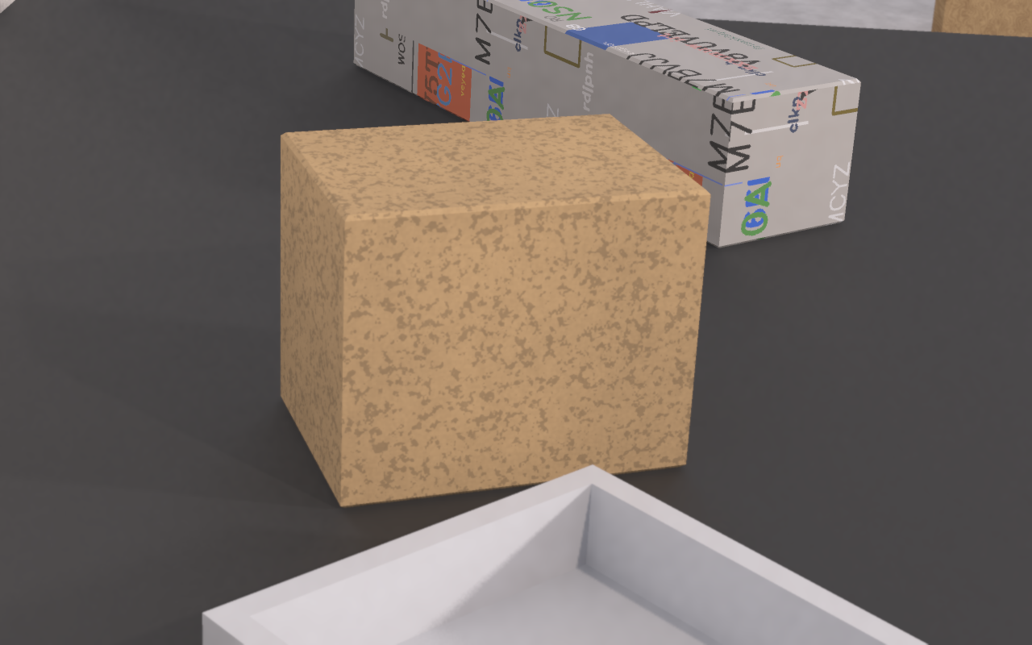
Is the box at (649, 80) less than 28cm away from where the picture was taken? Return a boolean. false
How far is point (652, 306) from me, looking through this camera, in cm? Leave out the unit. 35.3
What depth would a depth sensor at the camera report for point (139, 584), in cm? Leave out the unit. 32.1
